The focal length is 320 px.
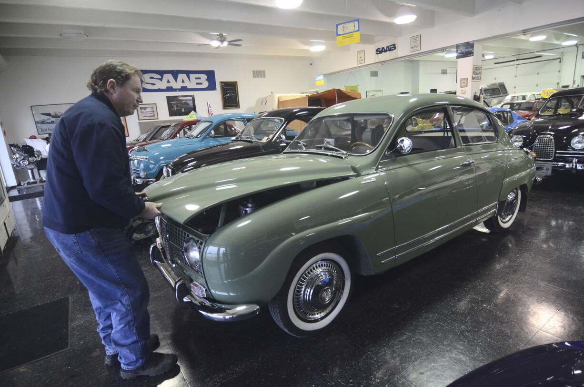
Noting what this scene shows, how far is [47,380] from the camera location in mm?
2236

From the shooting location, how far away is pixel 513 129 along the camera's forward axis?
21.6ft

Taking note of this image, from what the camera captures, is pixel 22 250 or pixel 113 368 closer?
pixel 113 368

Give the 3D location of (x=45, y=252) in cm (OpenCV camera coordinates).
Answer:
(-354, 85, 466)

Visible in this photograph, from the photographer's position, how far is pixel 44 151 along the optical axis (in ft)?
38.5

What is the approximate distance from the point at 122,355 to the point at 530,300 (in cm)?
318

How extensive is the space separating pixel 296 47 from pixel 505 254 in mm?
14044

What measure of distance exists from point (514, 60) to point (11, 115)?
1167 inches

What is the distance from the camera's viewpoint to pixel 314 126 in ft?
11.8

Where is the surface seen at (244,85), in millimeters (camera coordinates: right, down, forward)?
(-2655, -6043, 18188)

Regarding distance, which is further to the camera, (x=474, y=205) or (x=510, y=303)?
(x=474, y=205)

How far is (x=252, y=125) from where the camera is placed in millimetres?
6766

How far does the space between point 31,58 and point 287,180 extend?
53.4 ft

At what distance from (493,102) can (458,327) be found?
22.2 metres

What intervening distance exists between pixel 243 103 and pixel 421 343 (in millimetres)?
17535

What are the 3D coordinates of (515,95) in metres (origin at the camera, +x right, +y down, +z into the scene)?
(12.27, -5.37, 17.81)

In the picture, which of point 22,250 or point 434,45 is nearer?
point 22,250

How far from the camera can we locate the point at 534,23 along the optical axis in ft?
31.8

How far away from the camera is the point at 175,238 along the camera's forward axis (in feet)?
7.75

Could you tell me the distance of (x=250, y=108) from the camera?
1855 centimetres

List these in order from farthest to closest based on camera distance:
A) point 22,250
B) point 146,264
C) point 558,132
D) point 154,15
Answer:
1. point 154,15
2. point 558,132
3. point 22,250
4. point 146,264

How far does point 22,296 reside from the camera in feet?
11.3

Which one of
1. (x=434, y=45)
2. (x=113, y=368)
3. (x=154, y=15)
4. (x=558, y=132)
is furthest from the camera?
(x=434, y=45)
